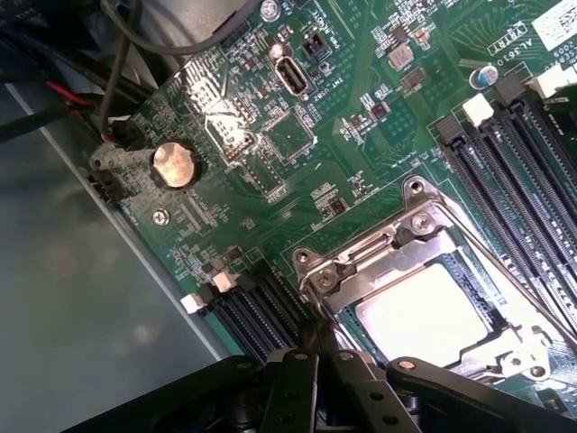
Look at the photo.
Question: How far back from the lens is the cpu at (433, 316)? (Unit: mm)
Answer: 147

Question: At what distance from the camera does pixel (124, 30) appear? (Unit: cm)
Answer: 11.1

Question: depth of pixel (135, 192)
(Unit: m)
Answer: 0.172

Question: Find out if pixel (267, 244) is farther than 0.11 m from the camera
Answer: Yep.

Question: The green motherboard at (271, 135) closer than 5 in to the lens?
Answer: Nope.

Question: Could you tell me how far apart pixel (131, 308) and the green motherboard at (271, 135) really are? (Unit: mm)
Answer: 96

